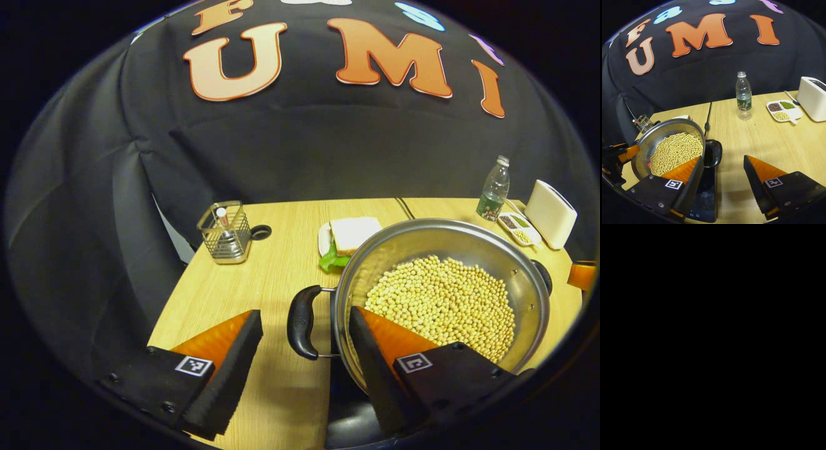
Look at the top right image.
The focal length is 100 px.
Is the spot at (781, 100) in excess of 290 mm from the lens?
yes

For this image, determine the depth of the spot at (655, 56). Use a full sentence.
From the viewpoint of this photo, the spot at (655, 56) is 459 mm away.

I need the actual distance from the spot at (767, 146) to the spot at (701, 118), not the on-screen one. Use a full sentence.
Going straight from the spot at (767, 146) to the spot at (701, 118) covers 355 mm.

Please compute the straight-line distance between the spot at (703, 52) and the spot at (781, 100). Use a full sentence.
The straight-line distance between the spot at (703, 52) and the spot at (781, 100) is 520 mm.

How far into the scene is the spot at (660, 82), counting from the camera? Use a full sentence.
Looking through the camera, the spot at (660, 82) is about 597 mm away.

